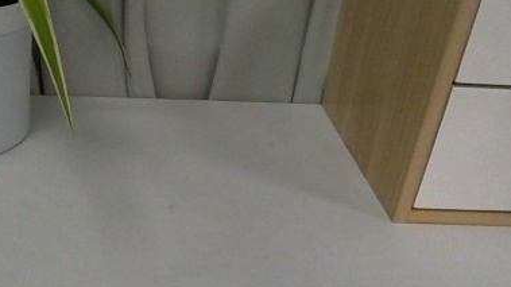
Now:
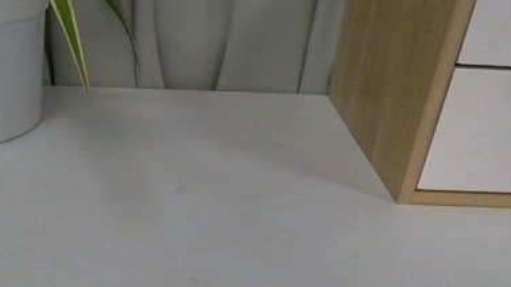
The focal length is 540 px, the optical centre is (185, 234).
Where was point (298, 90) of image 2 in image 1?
[292, 100]
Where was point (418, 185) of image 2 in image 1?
[415, 203]
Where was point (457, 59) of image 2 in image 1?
[455, 78]
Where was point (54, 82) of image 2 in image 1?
[43, 92]
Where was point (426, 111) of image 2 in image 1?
[423, 129]
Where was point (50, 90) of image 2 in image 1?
[39, 101]
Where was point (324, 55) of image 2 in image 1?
[318, 64]
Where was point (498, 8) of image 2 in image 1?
[497, 27]
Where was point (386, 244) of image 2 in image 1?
[382, 266]
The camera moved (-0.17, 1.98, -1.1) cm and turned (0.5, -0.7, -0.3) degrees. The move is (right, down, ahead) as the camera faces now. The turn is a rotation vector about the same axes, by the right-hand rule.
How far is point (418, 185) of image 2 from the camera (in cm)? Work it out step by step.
Match in image 1: (415, 203)
Lens distortion: small
With the camera's turn undone = (415, 203) rotated by (-0.5, 0.7, 0.3) degrees = (423, 209)
Shift in y = 209 - 185 = 24 px
Pixels from centre = 209 - 234 = -25 px
Depth = (focal length * move down - pixels from centre * move ahead) / shift = (540 * 1.98 - (-25) * (-1.1)) / 24 = (1069.2 - 27.5) / 24 = 1041.7 / 24 = 43.4 cm
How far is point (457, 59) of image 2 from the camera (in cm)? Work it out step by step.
Match in image 1: (455, 78)
Lens distortion: small
With the camera's turn undone = (455, 78) rotated by (-0.5, 0.7, 0.3) degrees = (463, 84)
Shift in y = 84 - 59 = 25 px
Pixels from centre = 84 - 234 = -150 px
Depth = (focal length * move down - pixels from centre * move ahead) / shift = (540 * 1.98 - (-150) * (-1.1)) / 25 = (1069.2 - 165) / 25 = 904.2 / 25 = 36.2 cm
